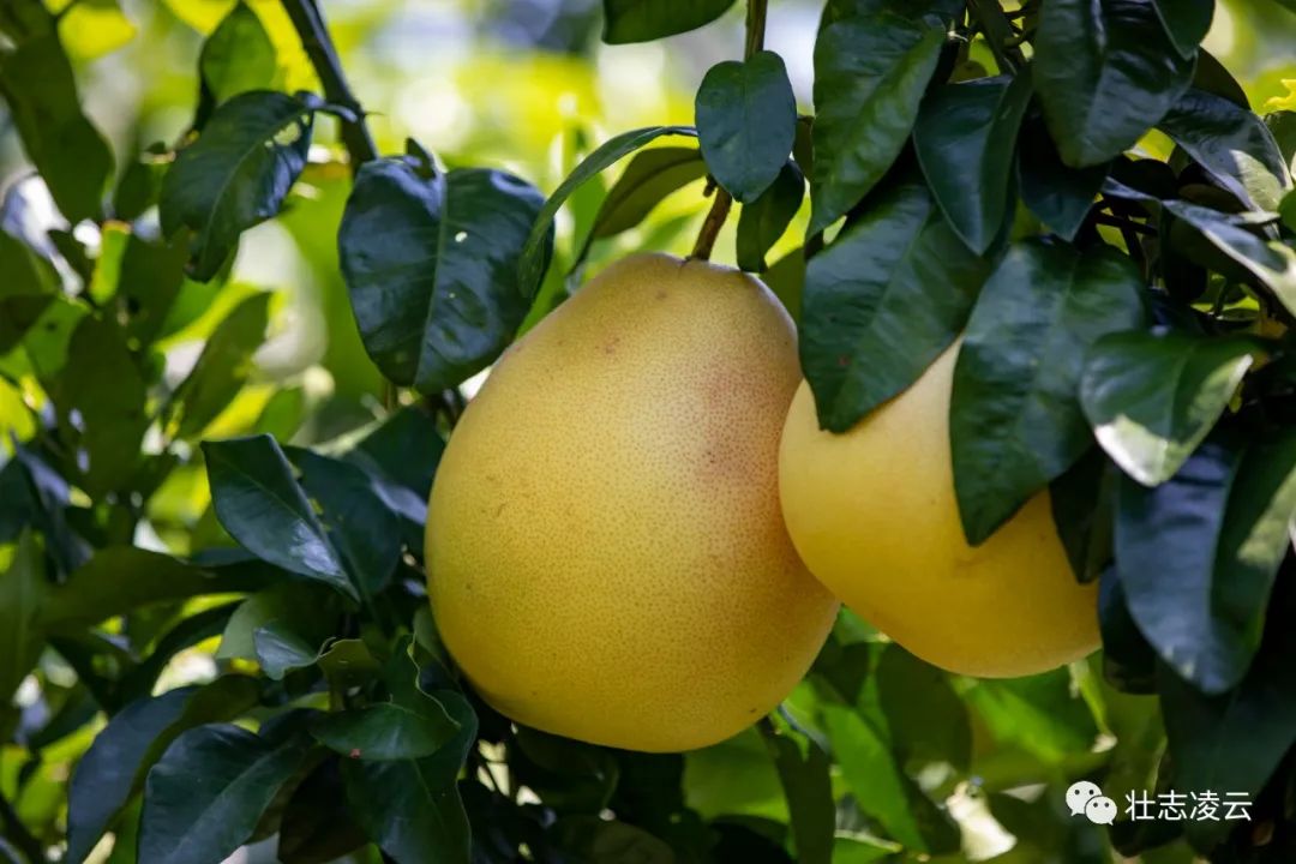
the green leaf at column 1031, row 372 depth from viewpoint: 77 centimetres
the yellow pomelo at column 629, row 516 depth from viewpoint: 87 centimetres
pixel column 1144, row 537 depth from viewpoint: 74 centimetres
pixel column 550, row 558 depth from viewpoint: 88 centimetres
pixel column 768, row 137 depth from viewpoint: 86 centimetres
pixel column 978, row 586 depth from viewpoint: 80 centimetres
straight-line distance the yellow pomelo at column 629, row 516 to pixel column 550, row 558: 3 centimetres
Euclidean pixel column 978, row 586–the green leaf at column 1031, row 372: 8 centimetres
